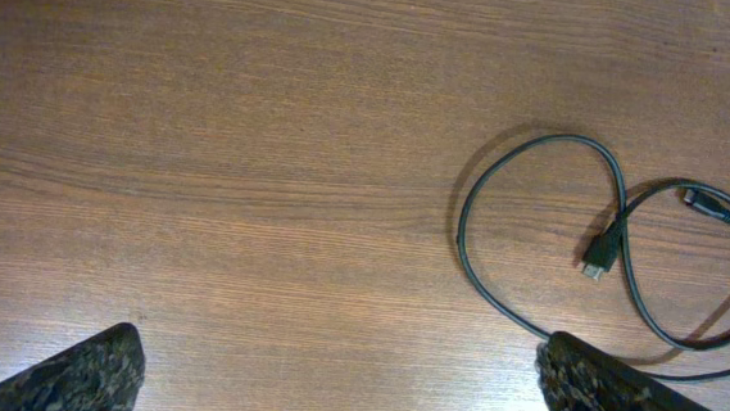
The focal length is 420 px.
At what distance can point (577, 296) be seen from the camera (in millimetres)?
360

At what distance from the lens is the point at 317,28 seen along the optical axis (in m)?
0.352

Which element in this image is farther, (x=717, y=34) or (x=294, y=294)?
(x=717, y=34)

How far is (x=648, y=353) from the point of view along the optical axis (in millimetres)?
363

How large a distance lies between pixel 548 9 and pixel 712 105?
0.171 m

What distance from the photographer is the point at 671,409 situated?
65mm

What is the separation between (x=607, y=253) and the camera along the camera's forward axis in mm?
357

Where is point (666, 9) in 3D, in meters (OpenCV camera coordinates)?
(0.271, -0.176, 0.379)

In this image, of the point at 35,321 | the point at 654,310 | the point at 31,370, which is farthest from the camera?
the point at 654,310

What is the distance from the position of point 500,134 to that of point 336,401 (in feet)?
0.860

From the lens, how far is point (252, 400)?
333mm

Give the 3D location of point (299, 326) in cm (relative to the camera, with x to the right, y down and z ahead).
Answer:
(-5.4, 9.9, 33.9)

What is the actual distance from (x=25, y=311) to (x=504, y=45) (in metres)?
0.455

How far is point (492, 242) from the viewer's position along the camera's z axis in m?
0.356

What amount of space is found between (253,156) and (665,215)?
35.9 cm

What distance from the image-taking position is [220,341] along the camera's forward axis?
1.094ft

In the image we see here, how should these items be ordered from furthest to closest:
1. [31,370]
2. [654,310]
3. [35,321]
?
1. [654,310]
2. [35,321]
3. [31,370]

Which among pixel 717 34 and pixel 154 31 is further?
pixel 717 34

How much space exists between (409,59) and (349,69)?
0.053m

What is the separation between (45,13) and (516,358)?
0.488m

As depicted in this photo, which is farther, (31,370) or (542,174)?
(542,174)

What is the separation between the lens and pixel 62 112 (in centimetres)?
33.1

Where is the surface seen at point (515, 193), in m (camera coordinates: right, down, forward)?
(0.128, -0.010, 0.360)
